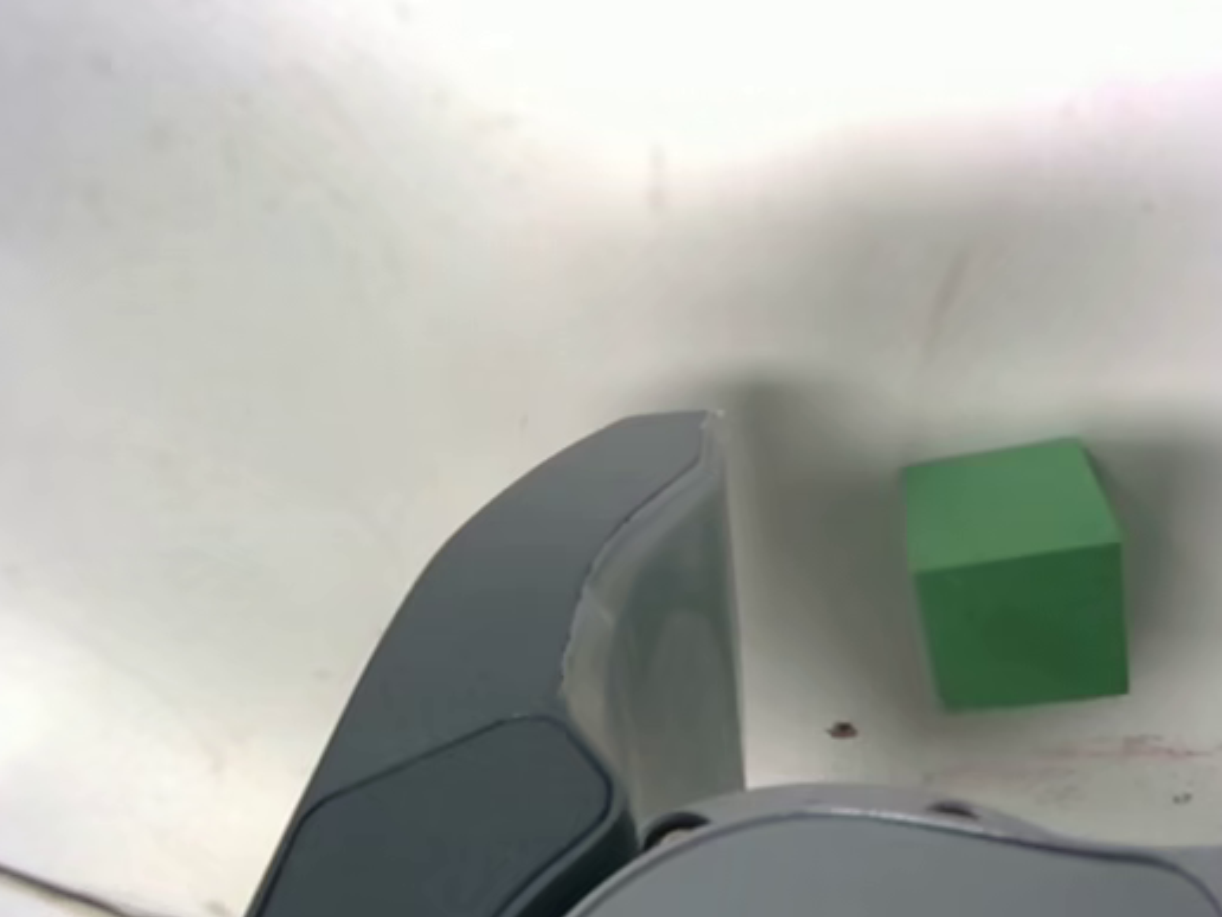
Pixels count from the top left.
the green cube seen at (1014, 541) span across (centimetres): 3.8
